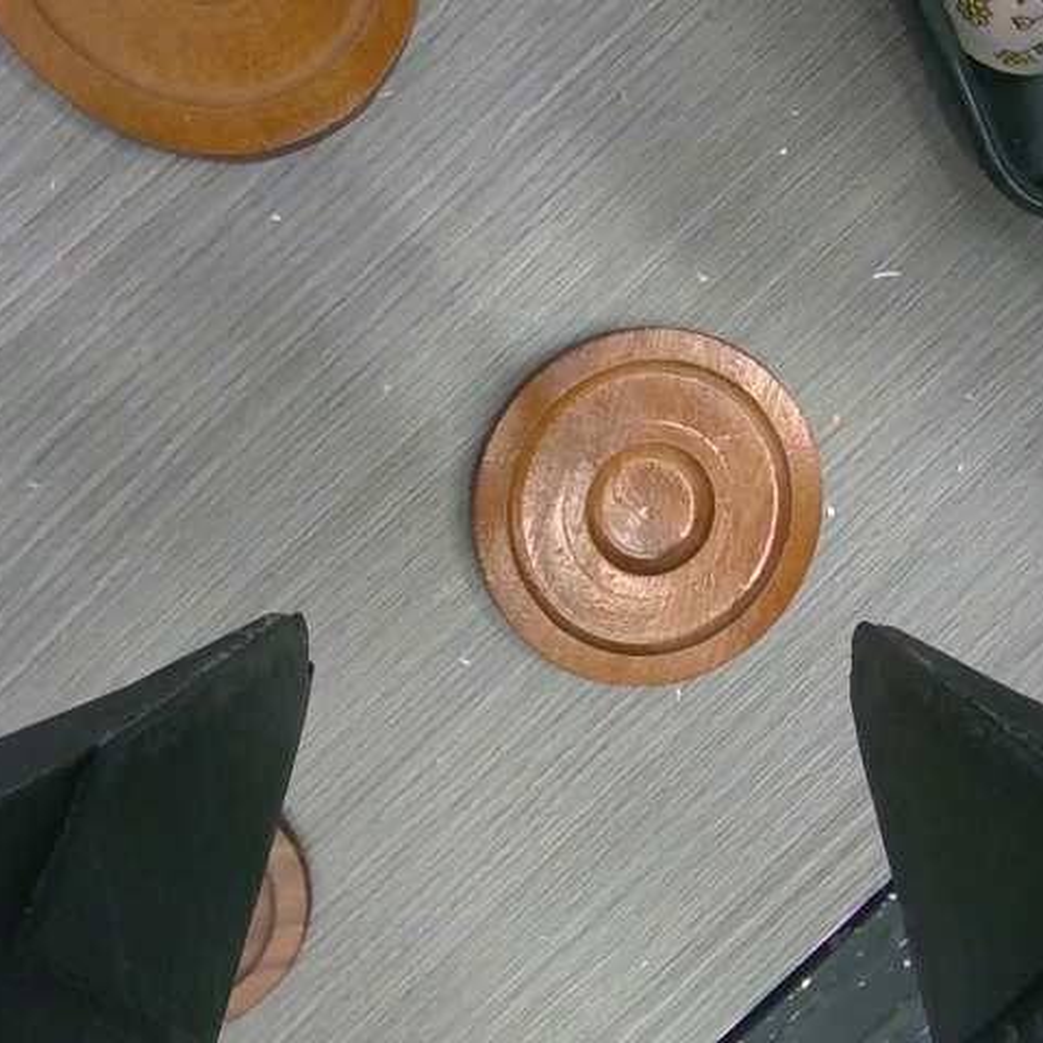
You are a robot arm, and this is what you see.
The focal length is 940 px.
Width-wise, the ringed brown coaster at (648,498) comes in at 10.8 centimetres.
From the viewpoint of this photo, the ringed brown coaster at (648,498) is 28.6 centimetres away.
